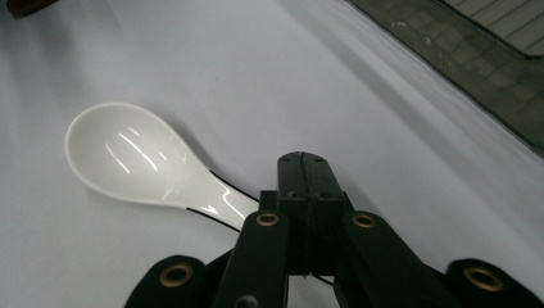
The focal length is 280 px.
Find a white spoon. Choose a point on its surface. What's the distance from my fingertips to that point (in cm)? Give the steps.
Where the fingertips would meet: at (293, 170), depth ≈ 11.2 cm
White spoon: at (132, 161), depth ≈ 13.3 cm
Forward = object depth - fingertip depth = 13.3 - 11.2 = 2.1 cm
Right of the fingertips ≈ -7.5 cm
Down from the fingertips ≈ -0.3 cm
Straight-line distance = sqrt(forward^2 + right^2 + down^2) = sqrt(2.1^2 + (-7.5)^2 + (-0.3)^2) = 7.8 cm
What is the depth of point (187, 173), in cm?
13.0
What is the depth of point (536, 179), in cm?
11.0
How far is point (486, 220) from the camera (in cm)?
10.7
